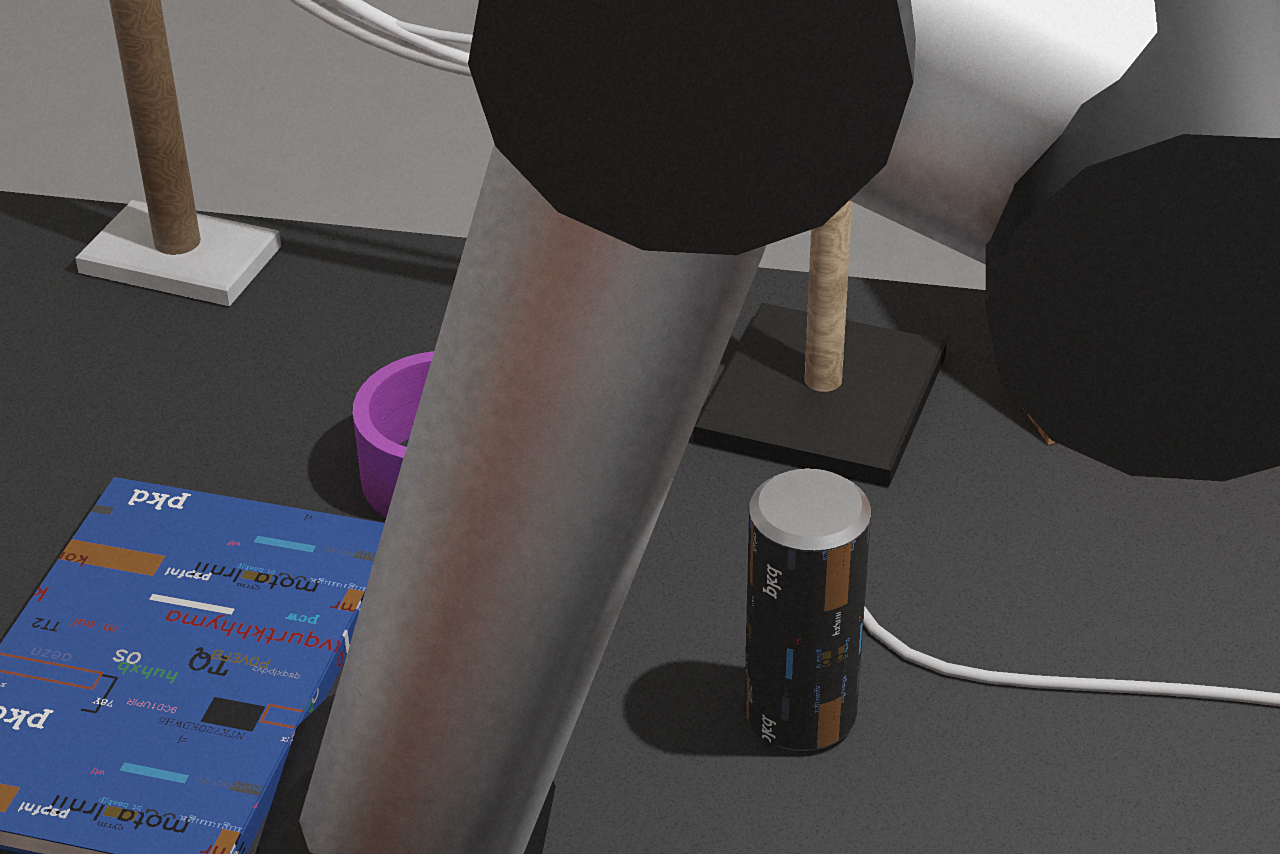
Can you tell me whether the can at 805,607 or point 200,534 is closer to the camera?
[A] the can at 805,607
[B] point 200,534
A

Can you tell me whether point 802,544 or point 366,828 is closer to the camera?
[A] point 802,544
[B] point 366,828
B

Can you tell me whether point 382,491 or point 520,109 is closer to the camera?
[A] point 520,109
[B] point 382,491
A

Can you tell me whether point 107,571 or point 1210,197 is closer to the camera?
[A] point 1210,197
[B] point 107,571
A

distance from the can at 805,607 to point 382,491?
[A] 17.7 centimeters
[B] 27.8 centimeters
B

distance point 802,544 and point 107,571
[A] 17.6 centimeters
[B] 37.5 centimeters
B

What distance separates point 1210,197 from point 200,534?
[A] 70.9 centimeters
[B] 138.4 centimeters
A

